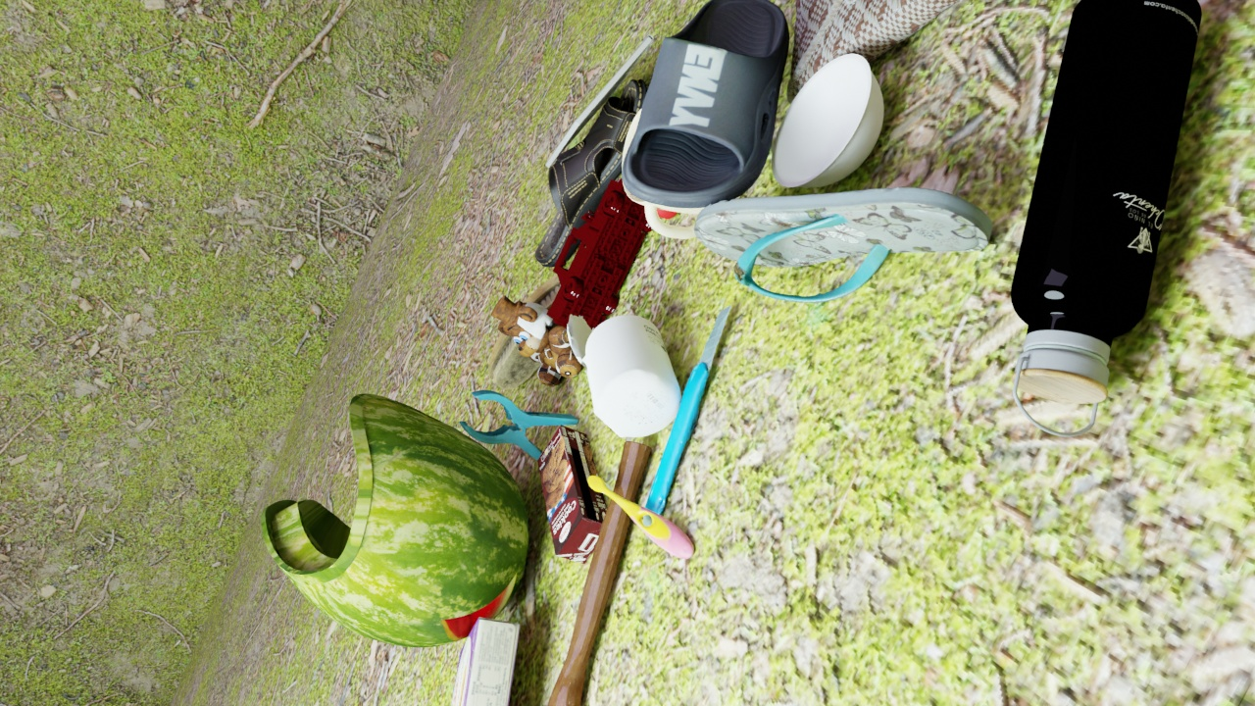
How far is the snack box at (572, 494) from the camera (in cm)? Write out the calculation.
Opposite edges: (559, 427), (587, 561)
True size across the line of sight ≈ 13.5 cm
Apparent size = √((587 − 559)² + (561 − 427)²) = 137 px
Focal length ≈ 900 px
Distance from the camera = focal length × true size ÷ apparent size = 900 × 13.5 ÷ 137 = 88.7 cm
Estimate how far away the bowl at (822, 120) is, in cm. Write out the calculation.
Opposite edges: (855, 53), (796, 187)
True size across the line of sight ≈ 11.4 cm
Apparent size = √((855 − 796)² + (187 − 53)²) = 146 px
Distance from the camera = focal length × true size ÷ apparent size = 900 × 11.4 ÷ 146 = 70.3 cm
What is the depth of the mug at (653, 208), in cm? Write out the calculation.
Opposite edges: (627, 133), (695, 237)
True size across the line of sight ≈ 11.5 cm
Apparent size = √((695 − 627)² + (237 − 133)²) = 124 px
Distance from the camera = focal length × true size ÷ apparent size = 900 × 11.5 ÷ 124 = 83.5 cm
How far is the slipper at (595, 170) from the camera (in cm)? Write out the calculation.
Opposite edges: (642, 81), (540, 263)
True size across the line of sight ≈ 26.5 cm
Apparent size = √((642 − 540)² + (263 − 81)²) = 209 px
Distance from the camera = focal length × true size ÷ apparent size = 900 × 26.5 ÷ 209 = 114.1 cm
